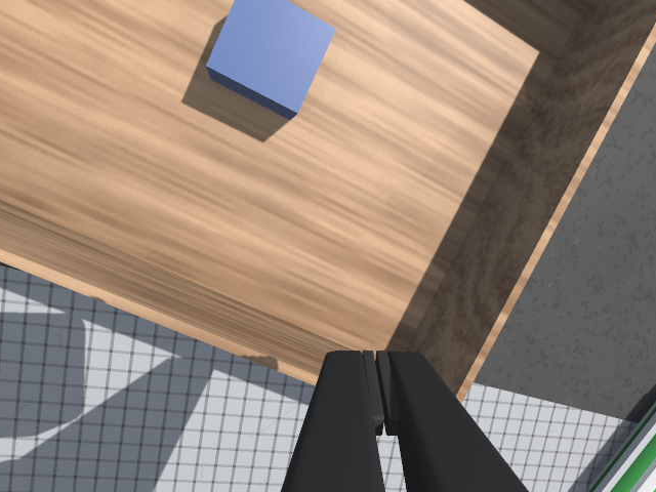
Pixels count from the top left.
What's the distance to the block at column 270, row 53 from the camera position? A rough figure will do. The camera is 15 centimetres from the block at column 270, row 53.
8.7 centimetres — is the bin at column 252, row 194 closer than that to the camera? True or false? false
Is pixel column 632, row 384 nearer to the point the photo was taken from than pixel column 428, row 52? True or false? false
